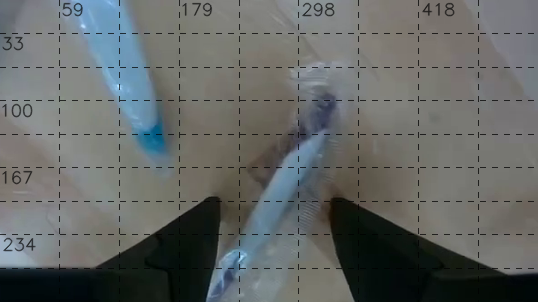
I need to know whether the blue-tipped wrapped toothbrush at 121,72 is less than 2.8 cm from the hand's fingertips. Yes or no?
no

